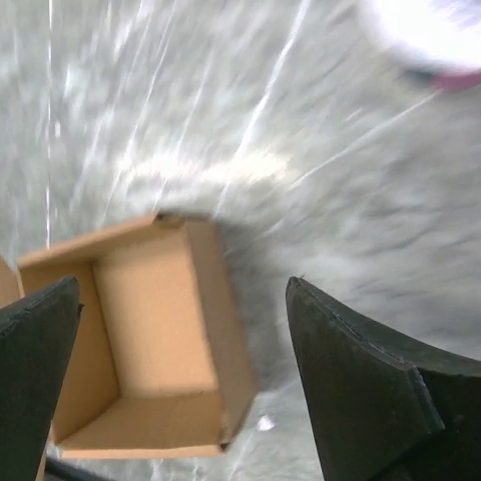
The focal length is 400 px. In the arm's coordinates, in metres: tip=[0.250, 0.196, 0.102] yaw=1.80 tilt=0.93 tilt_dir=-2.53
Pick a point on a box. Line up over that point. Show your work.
Box: at (160, 385)
Spot straight below the gripper: (257, 264)
Offset right in the picture ≈ -0.065 m
Offset up in the picture ≈ -0.083 m
Picture right, in the arm's axes = (cos(yaw), sin(yaw)) = (cos(1.80), sin(1.80)) = (-0.227, 0.974)
Picture up, in the arm's axes = (-sin(yaw), cos(yaw)) = (-0.974, -0.227)
Move = offset right · picture right + offset up · picture up = -0.065 · (-0.227, 0.974) + (-0.083) · (-0.974, -0.227) = (0.096, -0.044) m
Goal = tip + move = (0.250, 0.196) + (0.096, -0.044) = (0.346, 0.152) m
Length of the move = √(0.096² + (-0.044)²) = 0.106 m
Lined up before moving (within 0.02 m)? 0.106 ≥ 0.02, so no
